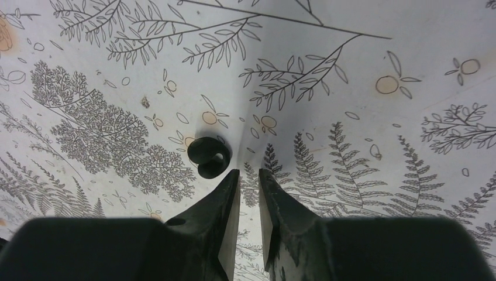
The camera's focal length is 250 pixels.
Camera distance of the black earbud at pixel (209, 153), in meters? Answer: Approximately 0.144 meters
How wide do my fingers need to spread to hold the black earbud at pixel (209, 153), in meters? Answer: Approximately 0.019 meters
